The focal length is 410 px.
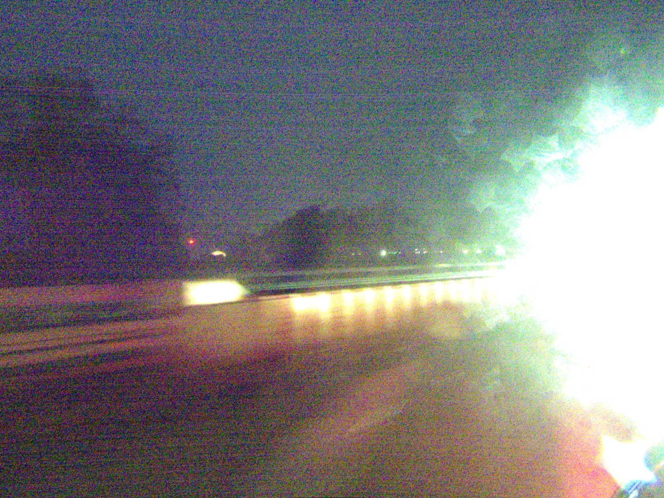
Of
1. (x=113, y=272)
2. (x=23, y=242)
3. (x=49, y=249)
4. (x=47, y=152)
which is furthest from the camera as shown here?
(x=113, y=272)

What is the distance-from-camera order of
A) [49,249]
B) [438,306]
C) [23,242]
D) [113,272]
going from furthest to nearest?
1. [113,272]
2. [49,249]
3. [23,242]
4. [438,306]

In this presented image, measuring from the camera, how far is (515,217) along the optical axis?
12748 millimetres

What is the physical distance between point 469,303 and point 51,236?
22.3 meters

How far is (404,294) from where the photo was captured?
24.9ft

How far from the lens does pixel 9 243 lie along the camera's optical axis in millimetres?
20247

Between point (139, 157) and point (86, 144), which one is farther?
point (139, 157)

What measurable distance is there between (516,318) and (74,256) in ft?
93.4

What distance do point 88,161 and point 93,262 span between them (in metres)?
8.27

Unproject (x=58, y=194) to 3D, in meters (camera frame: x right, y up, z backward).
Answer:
(-20.76, 3.99, -31.31)

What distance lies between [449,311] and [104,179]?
126 ft

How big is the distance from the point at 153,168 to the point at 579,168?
137 feet

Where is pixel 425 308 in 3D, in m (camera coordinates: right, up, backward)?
(1.80, -1.09, -7.95)

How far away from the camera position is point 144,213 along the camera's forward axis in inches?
2090

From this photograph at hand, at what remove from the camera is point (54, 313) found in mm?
4276

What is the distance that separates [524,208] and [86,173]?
104 ft

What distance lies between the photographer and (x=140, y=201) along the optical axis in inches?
1840

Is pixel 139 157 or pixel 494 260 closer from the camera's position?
pixel 494 260

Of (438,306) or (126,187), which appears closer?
(438,306)

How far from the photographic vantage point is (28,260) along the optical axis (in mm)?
21479

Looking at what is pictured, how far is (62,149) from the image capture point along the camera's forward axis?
104 feet

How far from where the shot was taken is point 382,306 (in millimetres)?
7117

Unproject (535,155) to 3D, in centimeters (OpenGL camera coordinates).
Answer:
(608, 268, -1229)
